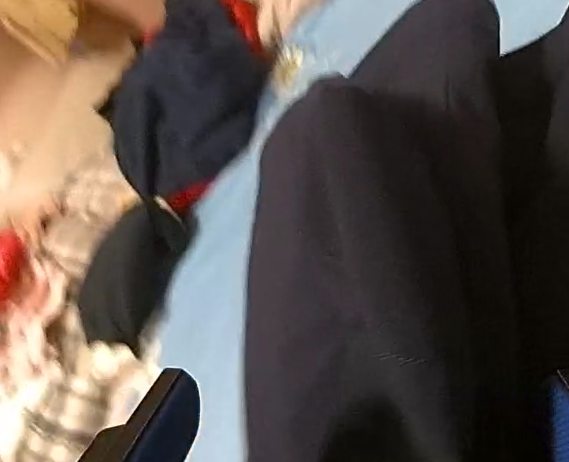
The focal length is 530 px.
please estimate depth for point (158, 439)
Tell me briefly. About 9.5 cm.
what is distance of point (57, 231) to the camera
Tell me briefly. 115.1 cm from the camera.
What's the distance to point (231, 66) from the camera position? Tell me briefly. 67.3 cm, roughly.
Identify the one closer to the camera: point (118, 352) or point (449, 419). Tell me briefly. I'd say point (449, 419).
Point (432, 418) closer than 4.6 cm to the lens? No.
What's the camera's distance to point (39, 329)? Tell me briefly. About 94.9 cm from the camera.
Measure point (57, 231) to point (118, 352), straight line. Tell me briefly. ~45.2 cm
